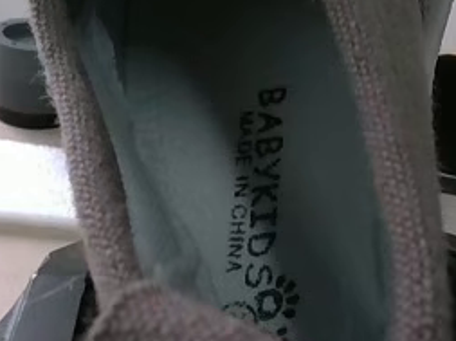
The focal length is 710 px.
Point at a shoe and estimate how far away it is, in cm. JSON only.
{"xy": [213, 222], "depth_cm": 10.7}
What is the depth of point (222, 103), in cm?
11.2
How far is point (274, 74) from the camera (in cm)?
11.0
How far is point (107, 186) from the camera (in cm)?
7.7
